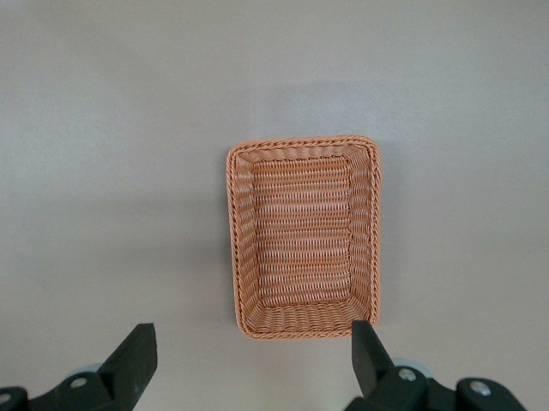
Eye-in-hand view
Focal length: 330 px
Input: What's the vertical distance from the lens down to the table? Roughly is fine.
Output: approx. 59 cm
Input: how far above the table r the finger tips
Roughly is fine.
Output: approx. 44 cm
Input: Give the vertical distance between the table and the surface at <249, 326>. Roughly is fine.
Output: approx. 5 cm
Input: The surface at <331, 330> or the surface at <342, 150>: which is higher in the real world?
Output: the surface at <331, 330>
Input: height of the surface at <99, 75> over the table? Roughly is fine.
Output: approx. 0 cm
